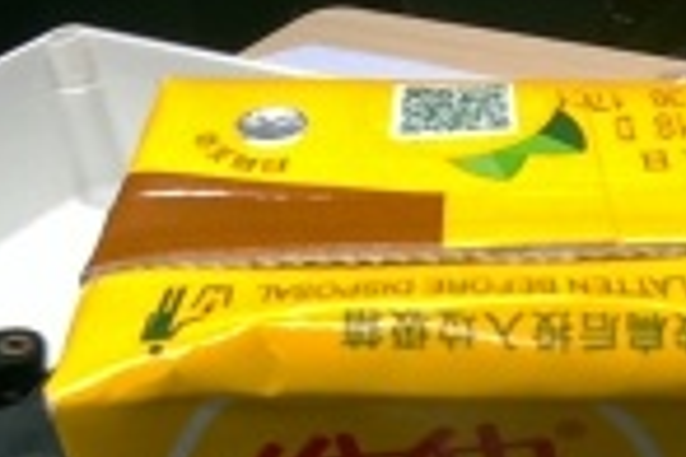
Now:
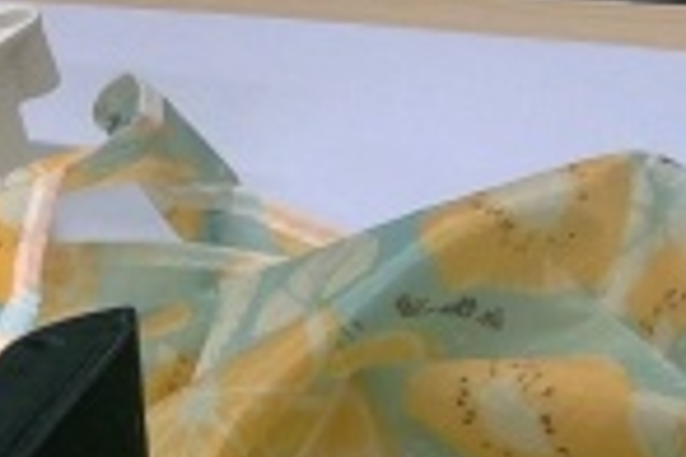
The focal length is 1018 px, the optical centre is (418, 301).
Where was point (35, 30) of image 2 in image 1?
hidden
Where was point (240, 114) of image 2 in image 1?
out of view
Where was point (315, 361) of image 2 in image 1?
out of view
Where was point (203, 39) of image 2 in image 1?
hidden
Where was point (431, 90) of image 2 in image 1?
out of view
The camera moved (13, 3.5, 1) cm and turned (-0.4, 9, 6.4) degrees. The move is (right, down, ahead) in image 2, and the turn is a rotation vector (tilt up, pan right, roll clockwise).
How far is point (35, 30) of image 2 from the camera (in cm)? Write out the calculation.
In image 1: hidden, so can't triangulate
Depth by eye ~ 32.0 cm
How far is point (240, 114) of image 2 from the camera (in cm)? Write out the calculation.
In image 1: out of view, so can't triangulate
Depth by eye ~ 42.0 cm
